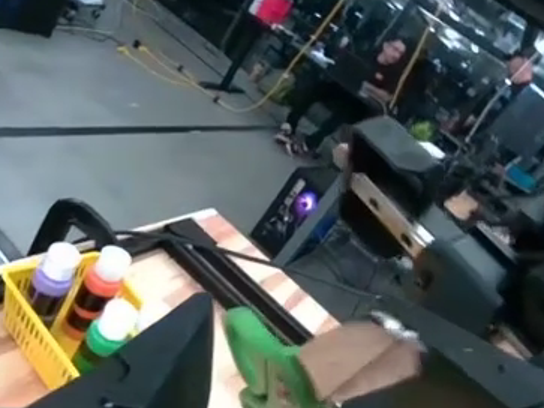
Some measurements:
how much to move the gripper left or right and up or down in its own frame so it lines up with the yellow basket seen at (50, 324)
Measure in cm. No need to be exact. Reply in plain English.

The gripper should go 20 cm to the left and 17 cm down.

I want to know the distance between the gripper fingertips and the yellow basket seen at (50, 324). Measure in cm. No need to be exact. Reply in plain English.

Around 39 cm, I'd say.

